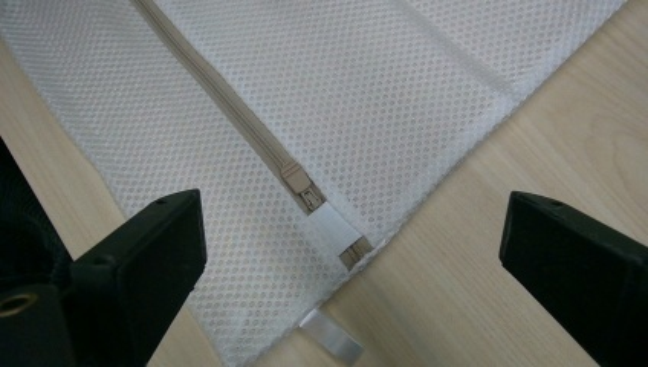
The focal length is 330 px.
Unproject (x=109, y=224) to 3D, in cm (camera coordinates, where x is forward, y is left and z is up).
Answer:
(17.5, 11.3, -2.2)

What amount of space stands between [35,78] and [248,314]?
0.620 feet

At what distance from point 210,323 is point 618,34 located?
26.3cm

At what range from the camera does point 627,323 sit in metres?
0.060

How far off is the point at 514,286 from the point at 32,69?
0.293 metres

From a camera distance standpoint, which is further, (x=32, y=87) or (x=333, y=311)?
(x=32, y=87)

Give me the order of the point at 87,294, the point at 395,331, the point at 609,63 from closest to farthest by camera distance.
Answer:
1. the point at 87,294
2. the point at 395,331
3. the point at 609,63

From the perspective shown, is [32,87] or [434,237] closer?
[434,237]

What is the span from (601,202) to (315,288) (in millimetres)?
146

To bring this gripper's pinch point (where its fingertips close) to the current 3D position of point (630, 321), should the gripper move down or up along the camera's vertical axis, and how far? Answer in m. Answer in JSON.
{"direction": "down", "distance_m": 0.019}

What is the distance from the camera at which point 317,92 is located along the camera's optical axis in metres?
0.182

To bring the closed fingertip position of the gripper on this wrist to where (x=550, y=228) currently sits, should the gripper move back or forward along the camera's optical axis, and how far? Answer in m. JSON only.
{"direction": "back", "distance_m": 0.039}

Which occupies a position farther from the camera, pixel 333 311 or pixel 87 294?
pixel 333 311

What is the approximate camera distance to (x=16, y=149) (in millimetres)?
188

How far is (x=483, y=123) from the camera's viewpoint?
170 mm

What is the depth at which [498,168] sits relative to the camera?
169 mm

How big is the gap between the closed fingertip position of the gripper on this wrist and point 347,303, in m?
0.069

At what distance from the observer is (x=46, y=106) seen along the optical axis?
0.193 metres

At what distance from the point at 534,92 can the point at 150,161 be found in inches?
8.29

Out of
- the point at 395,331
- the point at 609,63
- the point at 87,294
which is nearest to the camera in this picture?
the point at 87,294

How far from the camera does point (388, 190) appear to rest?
0.168 metres

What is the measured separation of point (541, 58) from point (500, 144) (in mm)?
54

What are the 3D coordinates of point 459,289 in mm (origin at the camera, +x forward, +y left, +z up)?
(157, -64, -50)

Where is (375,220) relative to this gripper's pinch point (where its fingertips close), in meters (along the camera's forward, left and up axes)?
(0.053, -0.017, -0.012)

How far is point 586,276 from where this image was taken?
0.219 ft

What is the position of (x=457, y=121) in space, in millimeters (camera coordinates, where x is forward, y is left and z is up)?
(172, -70, 32)

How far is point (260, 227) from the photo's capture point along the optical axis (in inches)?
6.63
